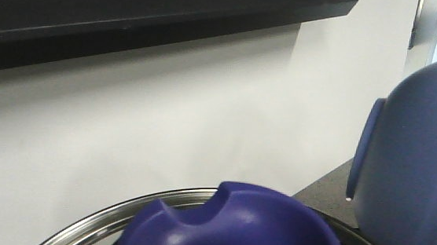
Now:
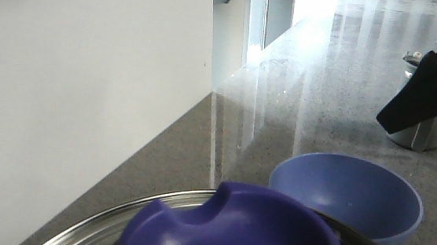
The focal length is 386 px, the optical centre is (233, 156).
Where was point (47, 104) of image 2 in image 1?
[283, 135]
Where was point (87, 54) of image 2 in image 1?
[311, 104]
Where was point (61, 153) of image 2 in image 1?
[282, 168]
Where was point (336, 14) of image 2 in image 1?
out of view
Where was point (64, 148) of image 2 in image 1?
[284, 165]
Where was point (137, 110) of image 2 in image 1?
[331, 145]
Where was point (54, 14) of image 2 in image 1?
[301, 78]
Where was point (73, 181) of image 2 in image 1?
[283, 189]
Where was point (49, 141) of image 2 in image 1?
[278, 159]
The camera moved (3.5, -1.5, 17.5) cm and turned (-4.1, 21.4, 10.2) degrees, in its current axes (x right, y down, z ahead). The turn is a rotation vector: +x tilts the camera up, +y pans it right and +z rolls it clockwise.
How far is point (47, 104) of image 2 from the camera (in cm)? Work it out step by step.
Same point in image 1: (283, 135)
Lens distortion: small
Without the rotation = (283, 135) rotated by (4.1, -21.4, -10.2) degrees = (130, 111)
Shift in x = 130 - 47 = 83 px
Pixels from centre = 130 - 233 = -103 px
Depth = (focal length × move right - pixels from centre × move ahead) / shift = (386 × 3.5 - (-103) × 17.5) / 83 = (1351 - (-1802.5)) / 83 = 3153.5 / 83 = 38.0 cm
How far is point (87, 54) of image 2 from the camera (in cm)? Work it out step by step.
Same point in image 1: (311, 104)
Lens distortion: small
Without the rotation = (311, 104) rotated by (4.1, -21.4, -10.2) degrees = (153, 75)
Shift in x = 153 - 87 = 66 px
Pixels from centre = 153 - 233 = -80 px
Depth = (focal length × move right - pixels from centre × move ahead) / shift = (386 × 3.5 - (-80) × 17.5) / 66 = (1351 - (-1400)) / 66 = 2751 / 66 = 41.7 cm
